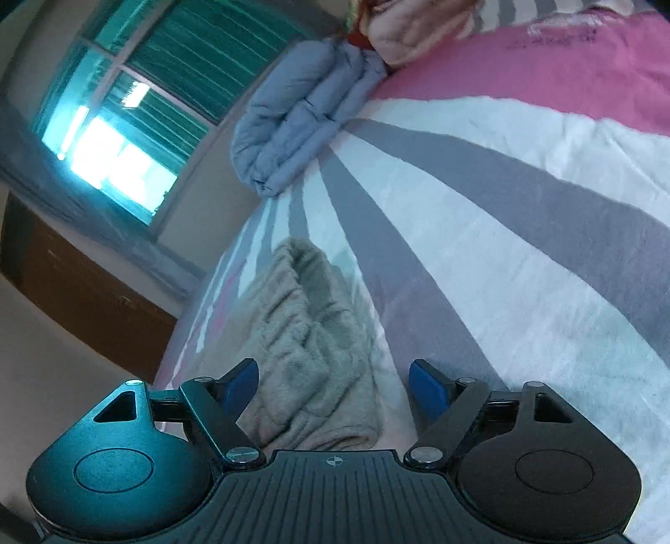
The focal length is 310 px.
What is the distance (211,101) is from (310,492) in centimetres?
194.8

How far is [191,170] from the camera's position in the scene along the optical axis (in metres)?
1.591

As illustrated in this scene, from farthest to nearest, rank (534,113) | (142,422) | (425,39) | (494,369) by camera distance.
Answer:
(425,39)
(534,113)
(494,369)
(142,422)

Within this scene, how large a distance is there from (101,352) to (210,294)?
191.9 cm

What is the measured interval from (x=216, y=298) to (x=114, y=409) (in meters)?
0.747

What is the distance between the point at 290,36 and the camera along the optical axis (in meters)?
1.332

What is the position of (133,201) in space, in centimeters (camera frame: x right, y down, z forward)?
(-133.1, -57.3, 167.2)

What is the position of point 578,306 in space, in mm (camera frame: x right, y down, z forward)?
(98, 7, 99)

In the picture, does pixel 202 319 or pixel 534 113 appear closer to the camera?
pixel 534 113

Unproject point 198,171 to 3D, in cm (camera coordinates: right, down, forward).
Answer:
(-80.5, -68.4, 159.8)

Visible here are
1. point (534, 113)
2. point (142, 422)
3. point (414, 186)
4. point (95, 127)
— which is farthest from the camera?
point (95, 127)

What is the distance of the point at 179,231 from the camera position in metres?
1.732

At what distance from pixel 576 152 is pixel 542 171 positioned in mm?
28

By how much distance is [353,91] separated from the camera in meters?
0.739

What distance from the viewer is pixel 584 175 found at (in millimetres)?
121

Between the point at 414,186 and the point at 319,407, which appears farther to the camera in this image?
the point at 414,186

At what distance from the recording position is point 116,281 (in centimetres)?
178.0

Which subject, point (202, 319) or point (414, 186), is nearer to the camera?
point (414, 186)

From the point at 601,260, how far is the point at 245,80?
1.891 m

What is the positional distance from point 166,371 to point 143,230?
122.2 cm

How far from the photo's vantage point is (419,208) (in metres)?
0.239

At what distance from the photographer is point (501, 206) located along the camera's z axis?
0.164m

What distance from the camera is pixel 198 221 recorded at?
1725mm
